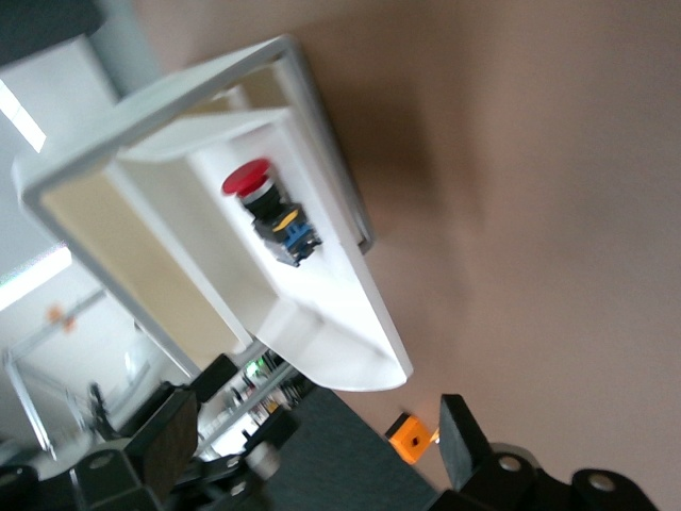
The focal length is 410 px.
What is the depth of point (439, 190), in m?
0.41
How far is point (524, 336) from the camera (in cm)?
46.5
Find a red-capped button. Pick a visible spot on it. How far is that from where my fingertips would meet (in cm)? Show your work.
Where the fingertips would meet: at (317, 416), depth ≈ 16.4 cm
Red-capped button: at (249, 176), depth ≈ 27.9 cm
Ahead = object depth − fingertip depth = 27.9 − 16.4 = 11.5 cm
Right of the fingertips ≈ -5.3 cm
Down from the fingertips ≈ -11.9 cm
Distance = √(ahead² + right² + down²) = √(11.5² + (-5.3)² + (-11.9)²) = 17.4 cm
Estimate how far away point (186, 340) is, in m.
0.45
